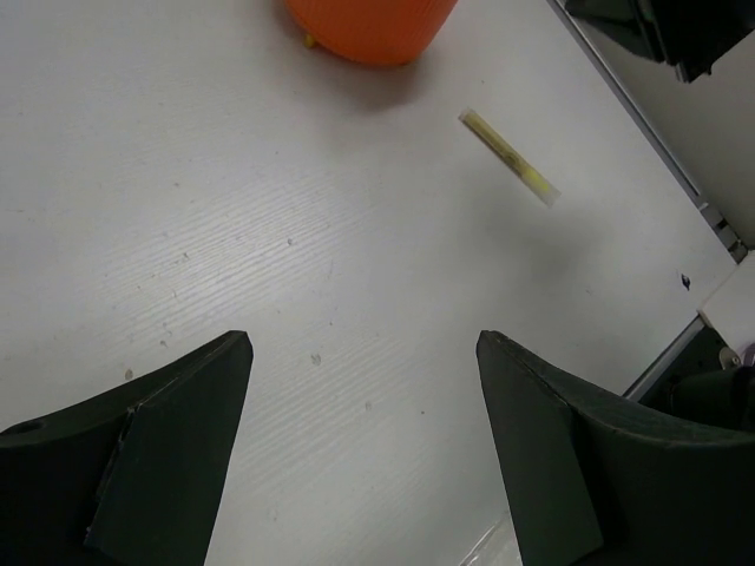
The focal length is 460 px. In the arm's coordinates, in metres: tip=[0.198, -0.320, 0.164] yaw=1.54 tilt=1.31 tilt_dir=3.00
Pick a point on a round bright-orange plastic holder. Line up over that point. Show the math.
Round bright-orange plastic holder: at (373, 32)
Spot straight below the gripper: (280, 409)
Offset right in the picture ≈ 0.040 m
Offset up in the picture ≈ 0.275 m
Picture right, in the arm's axes = (cos(yaw), sin(yaw)) = (cos(1.54), sin(1.54)) = (0.031, 1.000)
Picture up, in the arm's axes = (-sin(yaw), cos(yaw)) = (-1.000, 0.031)
Move = offset right × picture right + offset up × picture up = 0.040 × (0.031, 1.000) + 0.275 × (-1.000, 0.031) = (-0.274, 0.049) m
New position = tip + move = (0.198, -0.320) + (-0.274, 0.049) = (-0.076, -0.271) m
Distance to move = √((-0.274)² + 0.049²) = 0.278 m
Lined up already (within 0.02 m)? 0.278 ≥ 0.02, so no
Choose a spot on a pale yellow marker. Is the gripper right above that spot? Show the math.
Pale yellow marker: at (470, 118)
Spot straight below the gripper: (280, 409)
Offset right in the picture ≈ 0.153 m
Offset up in the picture ≈ 0.271 m
Picture right, in the arm's axes = (cos(yaw), sin(yaw)) = (cos(1.54), sin(1.54)) = (0.031, 1.000)
Picture up, in the arm's axes = (-sin(yaw), cos(yaw)) = (-1.000, 0.031)
Move = offset right × picture right + offset up × picture up = 0.153 × (0.031, 1.000) + 0.271 × (-1.000, 0.031) = (-0.266, 0.161) m
New position = tip + move = (0.198, -0.320) + (-0.266, 0.161) = (-0.068, -0.159) m
Distance to move = √((-0.266)² + 0.161²) = 0.311 m
Lined up (within 0.02 m)? 0.311 ≥ 0.02, so no
